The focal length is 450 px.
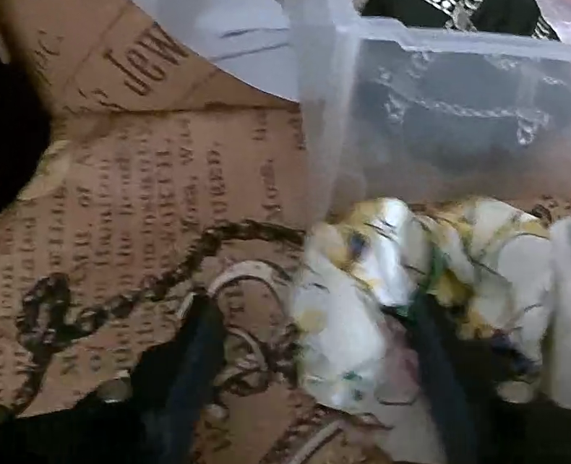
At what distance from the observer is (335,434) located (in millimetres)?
111

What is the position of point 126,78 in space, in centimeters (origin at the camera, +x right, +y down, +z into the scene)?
(-6.2, -5.7, 15.5)

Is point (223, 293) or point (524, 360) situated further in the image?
point (223, 293)

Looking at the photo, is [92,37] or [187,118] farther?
[187,118]

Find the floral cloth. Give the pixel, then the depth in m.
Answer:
[374, 298], 0.115 m

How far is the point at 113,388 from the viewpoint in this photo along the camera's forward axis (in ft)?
0.266

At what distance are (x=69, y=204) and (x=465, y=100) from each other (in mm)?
142

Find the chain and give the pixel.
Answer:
[129, 298]

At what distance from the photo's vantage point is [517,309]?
0.103 metres

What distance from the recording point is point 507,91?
103 millimetres

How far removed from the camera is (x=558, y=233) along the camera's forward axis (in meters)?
0.113

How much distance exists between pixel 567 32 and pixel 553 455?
0.960 ft

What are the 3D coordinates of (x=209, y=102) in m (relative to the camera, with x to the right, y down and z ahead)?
(-0.030, -0.050, 0.168)

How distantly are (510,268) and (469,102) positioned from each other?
0.047m

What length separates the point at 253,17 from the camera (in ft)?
0.685

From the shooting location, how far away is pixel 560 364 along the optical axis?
9.5 centimetres

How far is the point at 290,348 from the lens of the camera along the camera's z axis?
0.418ft

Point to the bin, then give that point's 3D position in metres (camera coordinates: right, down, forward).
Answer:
[533,67], at (0.063, -0.041, 0.095)

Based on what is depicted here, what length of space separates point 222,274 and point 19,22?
0.132 metres

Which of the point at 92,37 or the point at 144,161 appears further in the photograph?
the point at 144,161
